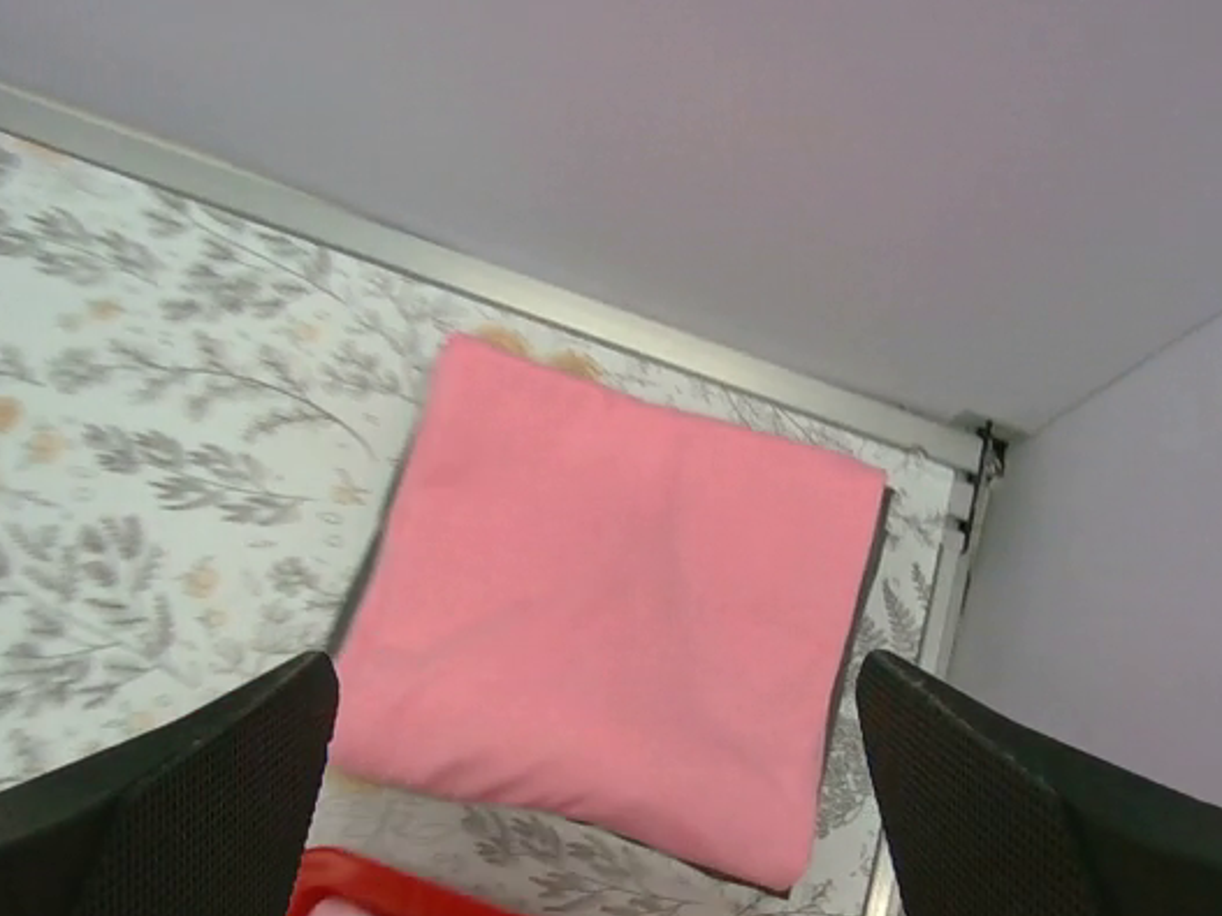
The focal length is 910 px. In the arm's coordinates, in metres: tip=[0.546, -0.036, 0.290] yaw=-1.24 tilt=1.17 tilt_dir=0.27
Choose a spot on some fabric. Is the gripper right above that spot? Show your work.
Fabric: at (606, 618)
Spot straight below the gripper: (513, 763)
Offset right in the image ≈ 0.040 m
Offset up in the image ≈ 0.065 m
Image right, in the arm's axes = (cos(yaw), sin(yaw)) = (cos(-1.24), sin(-1.24)) = (0.325, -0.946)
Image up, in the arm's axes = (-sin(yaw), cos(yaw)) = (0.946, 0.325)
Move = offset right × image right + offset up × image up = 0.040 × (0.325, -0.946) + 0.065 × (0.946, 0.325) = (0.074, -0.017) m
New position = tip + move = (0.546, -0.036) + (0.074, -0.017) = (0.620, -0.053) m
Length of the move = √(0.074² + (-0.017)²) = 0.076 m
Lined up (within 0.02 m)? 0.076 ≥ 0.02, so no
